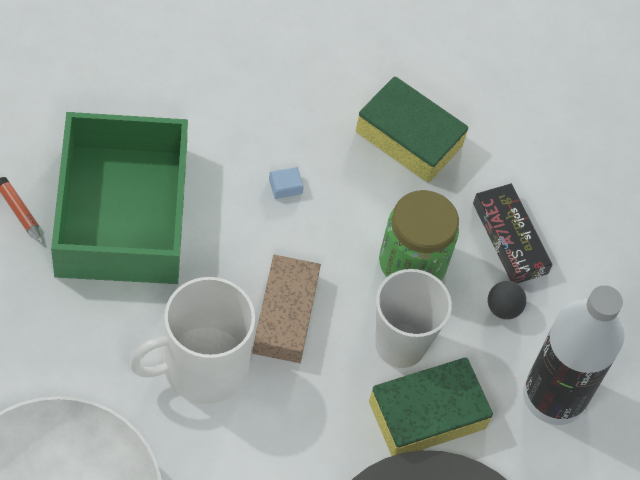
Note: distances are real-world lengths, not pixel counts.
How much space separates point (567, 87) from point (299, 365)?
469mm

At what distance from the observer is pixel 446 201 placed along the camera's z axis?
1.595 m

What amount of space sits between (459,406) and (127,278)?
360mm

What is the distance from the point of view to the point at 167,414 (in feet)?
5.104

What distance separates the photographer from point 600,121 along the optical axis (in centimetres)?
177.8

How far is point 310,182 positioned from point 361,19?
0.229 meters

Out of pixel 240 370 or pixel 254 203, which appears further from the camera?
pixel 254 203

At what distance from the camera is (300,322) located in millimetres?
1587

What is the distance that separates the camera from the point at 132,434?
4.897 feet

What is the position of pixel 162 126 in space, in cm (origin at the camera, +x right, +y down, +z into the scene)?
(-16.4, -11.8, 165.8)

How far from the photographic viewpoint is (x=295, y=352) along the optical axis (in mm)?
1576

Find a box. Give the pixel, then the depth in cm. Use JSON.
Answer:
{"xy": [512, 233], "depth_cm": 166.8}

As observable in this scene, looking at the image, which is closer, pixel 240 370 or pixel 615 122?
pixel 240 370

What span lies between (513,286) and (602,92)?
305mm

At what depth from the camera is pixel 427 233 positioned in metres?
1.575

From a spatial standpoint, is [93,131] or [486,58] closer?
[93,131]

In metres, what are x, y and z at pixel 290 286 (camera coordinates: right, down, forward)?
(-0.030, 0.047, 1.606)

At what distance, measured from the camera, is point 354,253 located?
1665 mm

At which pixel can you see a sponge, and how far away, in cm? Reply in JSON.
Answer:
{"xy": [430, 407], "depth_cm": 154.7}
